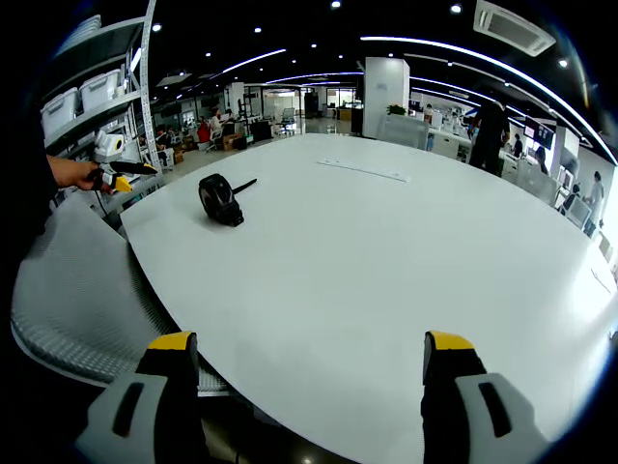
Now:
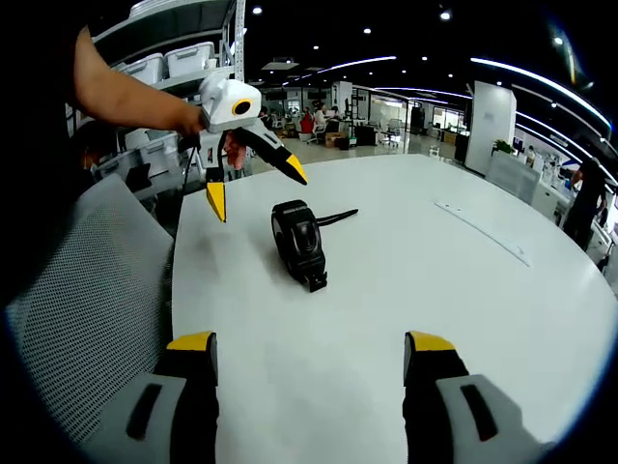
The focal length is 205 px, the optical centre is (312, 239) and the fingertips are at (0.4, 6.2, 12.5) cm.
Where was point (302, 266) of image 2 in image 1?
[225, 210]
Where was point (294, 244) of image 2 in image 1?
[218, 198]
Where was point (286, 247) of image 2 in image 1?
[213, 203]
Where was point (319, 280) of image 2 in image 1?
[238, 216]
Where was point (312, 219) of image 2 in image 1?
[225, 182]
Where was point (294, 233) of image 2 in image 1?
[217, 191]
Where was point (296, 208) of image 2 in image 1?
[214, 177]
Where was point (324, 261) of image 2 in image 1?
[238, 205]
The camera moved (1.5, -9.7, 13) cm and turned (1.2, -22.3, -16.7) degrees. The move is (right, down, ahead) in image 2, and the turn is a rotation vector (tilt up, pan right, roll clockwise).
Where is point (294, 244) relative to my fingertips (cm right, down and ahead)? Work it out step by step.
In image 1: (218, 198)
Lens distortion: too large to triangulate
Estimated depth ≈ 23.1 cm
Right of the camera = (x - centre x) * depth / focal length = (294 - 312) * 23.1 / 205 = -2.0 cm
Down from the camera = (y - centre y) * depth / focal length = (244 - 239) * 23.1 / 205 = 0.6 cm
Offset = (right, down, depth) - fingertips = (-2.0, 0.6, 23.1) - (0.4, 6.2, 12.5) = (-2.4, -5.6, 10.6) cm
Is that point where the fingertips would close? no
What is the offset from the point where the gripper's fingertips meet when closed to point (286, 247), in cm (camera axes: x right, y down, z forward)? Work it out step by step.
In image 1: (213, 203)
Lens distortion: too large to triangulate
Estimated depth ≈ 24.8 cm
Right of the camera = (x - centre x) * depth / focal length = (286 - 312) * 24.8 / 205 = -3.1 cm
Down from the camera = (y - centre y) * depth / focal length = (247 - 239) * 24.8 / 205 = 1.0 cm
Offset = (right, down, depth) - fingertips = (-3.1, 1.0, 24.8) - (0.4, 6.2, 12.5) = (-3.5, -5.2, 12.3) cm
Is that point where the fingertips would close? no
